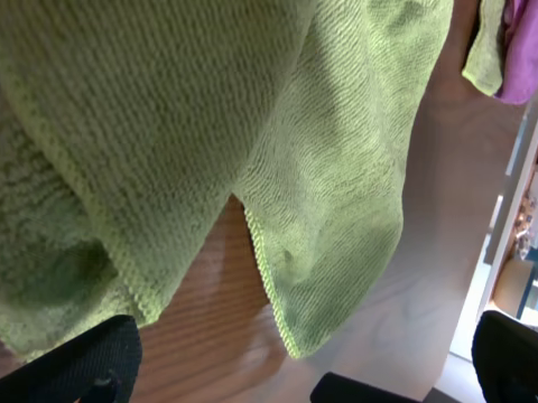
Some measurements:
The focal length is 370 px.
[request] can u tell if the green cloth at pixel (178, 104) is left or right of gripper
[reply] left
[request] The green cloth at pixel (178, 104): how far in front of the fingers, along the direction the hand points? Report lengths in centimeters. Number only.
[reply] 2.2
